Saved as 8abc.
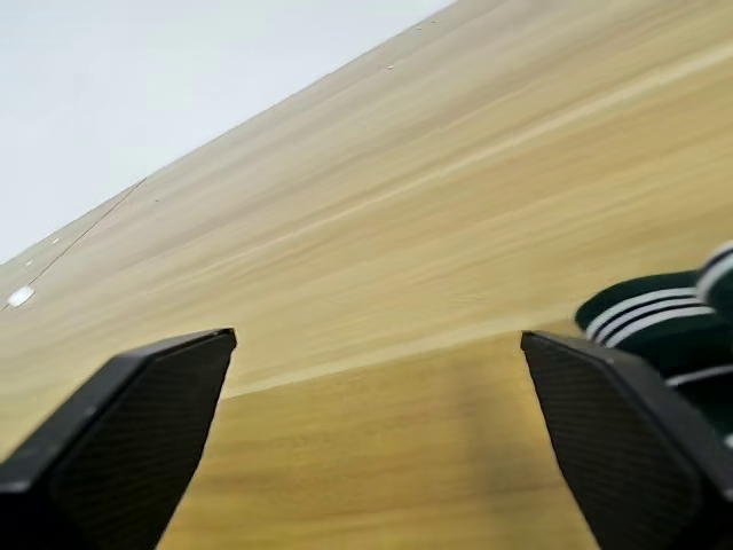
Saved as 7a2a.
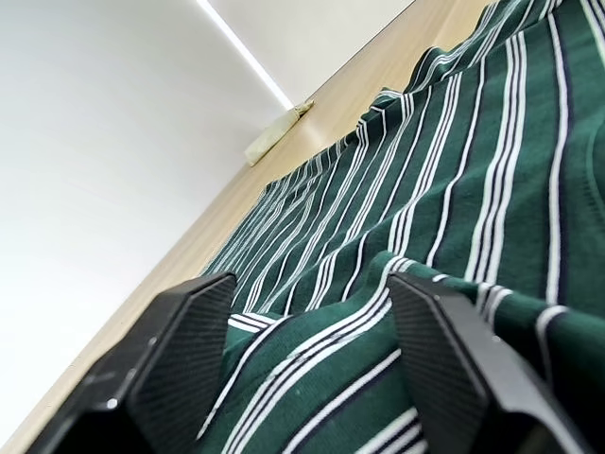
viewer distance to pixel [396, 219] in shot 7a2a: 15.0 centimeters
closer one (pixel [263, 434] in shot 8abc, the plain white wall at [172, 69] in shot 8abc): pixel [263, 434] in shot 8abc
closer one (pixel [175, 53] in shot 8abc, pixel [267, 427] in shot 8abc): pixel [267, 427] in shot 8abc
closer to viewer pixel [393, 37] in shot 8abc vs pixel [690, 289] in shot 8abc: pixel [690, 289] in shot 8abc
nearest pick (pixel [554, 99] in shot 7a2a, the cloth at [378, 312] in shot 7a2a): the cloth at [378, 312] in shot 7a2a
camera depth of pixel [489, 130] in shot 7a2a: 15.7 centimeters
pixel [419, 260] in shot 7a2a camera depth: 12.6 centimeters
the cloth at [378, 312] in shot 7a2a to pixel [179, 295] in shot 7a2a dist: 7.4 centimeters
